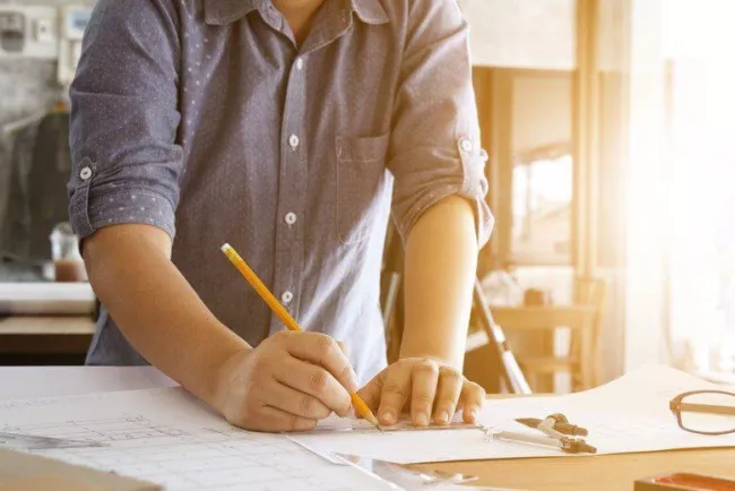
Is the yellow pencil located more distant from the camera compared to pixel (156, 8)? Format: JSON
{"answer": false}
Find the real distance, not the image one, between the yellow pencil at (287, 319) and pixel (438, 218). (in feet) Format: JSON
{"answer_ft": 0.9}
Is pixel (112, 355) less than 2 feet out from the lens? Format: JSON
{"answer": false}
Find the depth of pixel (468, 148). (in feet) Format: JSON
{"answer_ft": 4.3}
